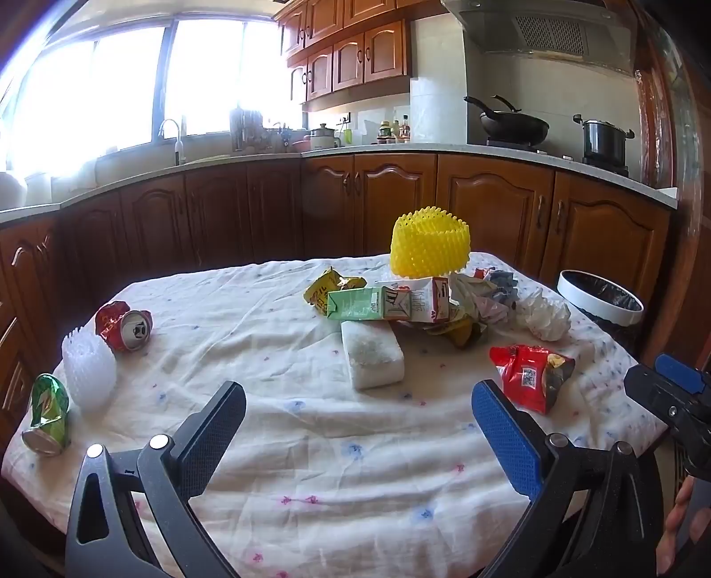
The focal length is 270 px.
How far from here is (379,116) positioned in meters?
1.67

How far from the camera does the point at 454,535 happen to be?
130 mm

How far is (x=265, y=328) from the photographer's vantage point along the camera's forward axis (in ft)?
1.19

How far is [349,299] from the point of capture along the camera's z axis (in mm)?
338

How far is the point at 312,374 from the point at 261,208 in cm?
146.9

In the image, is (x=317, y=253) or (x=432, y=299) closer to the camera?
(x=432, y=299)

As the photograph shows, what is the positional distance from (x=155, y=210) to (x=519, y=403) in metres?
1.60

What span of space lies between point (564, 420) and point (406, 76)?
5.497 ft

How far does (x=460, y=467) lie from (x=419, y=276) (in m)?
0.23

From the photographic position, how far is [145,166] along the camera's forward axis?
1.27 m

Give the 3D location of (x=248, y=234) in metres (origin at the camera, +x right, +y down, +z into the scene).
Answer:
(-0.646, -0.405, 1.509)

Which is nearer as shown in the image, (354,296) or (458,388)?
(458,388)

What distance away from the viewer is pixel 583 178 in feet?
2.01

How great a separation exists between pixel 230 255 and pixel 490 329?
1.49 meters

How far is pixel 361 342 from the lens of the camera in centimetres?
28.3

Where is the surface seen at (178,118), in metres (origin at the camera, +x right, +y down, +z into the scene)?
(-1.282, -1.316, 1.328)

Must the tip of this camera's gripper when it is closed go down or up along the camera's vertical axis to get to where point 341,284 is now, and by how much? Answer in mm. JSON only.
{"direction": "up", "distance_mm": 64}

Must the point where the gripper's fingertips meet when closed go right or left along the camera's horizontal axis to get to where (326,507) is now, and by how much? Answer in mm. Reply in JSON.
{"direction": "left", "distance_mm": 23}

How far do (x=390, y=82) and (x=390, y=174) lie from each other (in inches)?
29.62

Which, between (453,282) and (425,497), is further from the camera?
(453,282)

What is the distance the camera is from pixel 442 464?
187mm

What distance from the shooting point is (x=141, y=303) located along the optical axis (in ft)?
1.43

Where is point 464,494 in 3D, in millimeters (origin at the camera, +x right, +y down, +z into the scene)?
(77, 140, 159)

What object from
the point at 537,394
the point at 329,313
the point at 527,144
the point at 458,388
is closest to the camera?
the point at 537,394

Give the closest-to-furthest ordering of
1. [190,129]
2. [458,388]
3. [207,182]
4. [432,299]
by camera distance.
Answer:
1. [458,388]
2. [432,299]
3. [207,182]
4. [190,129]

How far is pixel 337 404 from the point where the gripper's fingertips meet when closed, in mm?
132

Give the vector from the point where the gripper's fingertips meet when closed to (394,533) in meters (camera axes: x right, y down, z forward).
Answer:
(0.023, 0.117, 0.007)
